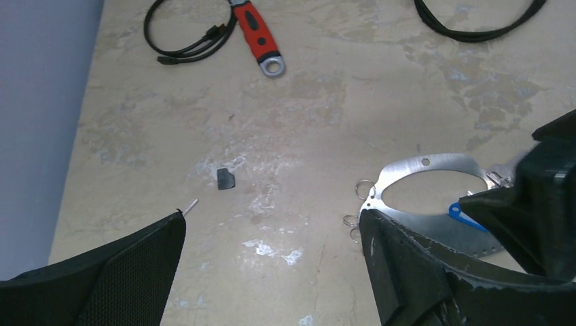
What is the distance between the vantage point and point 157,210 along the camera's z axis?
0.37 m

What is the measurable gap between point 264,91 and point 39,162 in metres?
0.32

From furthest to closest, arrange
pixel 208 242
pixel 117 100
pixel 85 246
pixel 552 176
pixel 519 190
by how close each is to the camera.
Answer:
1. pixel 117 100
2. pixel 85 246
3. pixel 208 242
4. pixel 519 190
5. pixel 552 176

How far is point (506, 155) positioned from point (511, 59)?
0.13 m

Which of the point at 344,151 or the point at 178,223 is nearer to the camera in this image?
the point at 178,223

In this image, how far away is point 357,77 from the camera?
0.38 metres

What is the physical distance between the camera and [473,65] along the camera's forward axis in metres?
0.36

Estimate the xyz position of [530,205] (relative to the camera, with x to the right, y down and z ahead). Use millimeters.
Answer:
(112, 19, 136)

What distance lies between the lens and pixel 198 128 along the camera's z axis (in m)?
0.40

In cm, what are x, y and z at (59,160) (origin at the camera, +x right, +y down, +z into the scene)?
(-33.4, -0.7, 41.4)

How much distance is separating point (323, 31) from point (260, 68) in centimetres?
10.3

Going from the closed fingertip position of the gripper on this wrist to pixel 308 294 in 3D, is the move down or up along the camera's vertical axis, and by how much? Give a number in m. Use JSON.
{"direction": "down", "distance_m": 0.117}

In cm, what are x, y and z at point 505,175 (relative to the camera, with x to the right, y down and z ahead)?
(23.5, 1.1, 32.0)

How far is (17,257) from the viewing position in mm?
359

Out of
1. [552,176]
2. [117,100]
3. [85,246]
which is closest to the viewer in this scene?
[552,176]

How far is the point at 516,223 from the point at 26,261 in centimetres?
51.8

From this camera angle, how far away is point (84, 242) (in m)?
0.38

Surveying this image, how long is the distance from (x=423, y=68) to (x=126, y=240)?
0.38 metres

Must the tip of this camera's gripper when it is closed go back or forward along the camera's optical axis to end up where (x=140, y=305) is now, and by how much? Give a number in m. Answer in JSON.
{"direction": "back", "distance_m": 0.055}

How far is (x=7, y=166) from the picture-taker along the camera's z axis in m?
0.36

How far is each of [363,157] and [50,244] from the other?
0.43m

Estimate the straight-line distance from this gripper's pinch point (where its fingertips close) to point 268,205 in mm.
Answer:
207

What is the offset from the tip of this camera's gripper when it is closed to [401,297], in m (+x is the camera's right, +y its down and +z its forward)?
(0.043, 0.018, -0.055)

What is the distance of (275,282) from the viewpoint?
0.33 meters

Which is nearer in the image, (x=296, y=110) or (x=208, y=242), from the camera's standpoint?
(x=208, y=242)

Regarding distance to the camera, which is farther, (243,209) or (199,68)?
(199,68)

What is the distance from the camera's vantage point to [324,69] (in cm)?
39.3
